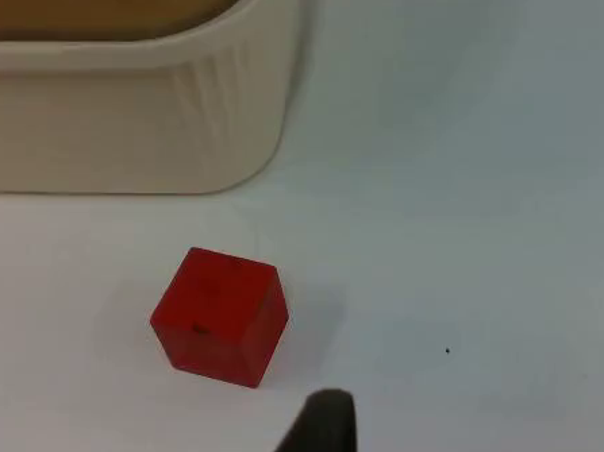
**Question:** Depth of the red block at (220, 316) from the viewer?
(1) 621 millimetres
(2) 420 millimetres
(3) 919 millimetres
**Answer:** (2)

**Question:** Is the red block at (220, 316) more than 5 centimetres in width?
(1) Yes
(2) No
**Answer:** (1)

